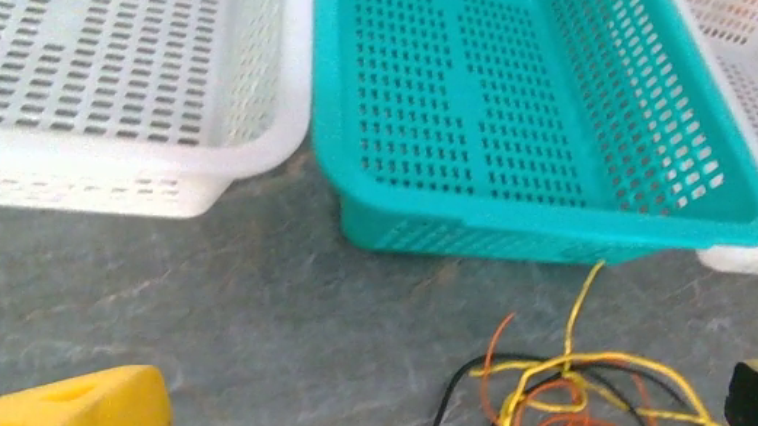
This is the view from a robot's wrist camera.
If the image were rotated by two quarter turns, would the teal basket seen at x=520, y=105 sit on the right or left?
left

If I pad the canvas so the teal basket seen at x=520, y=105 ends up centred, which side needs the extra padding, left or right?
right

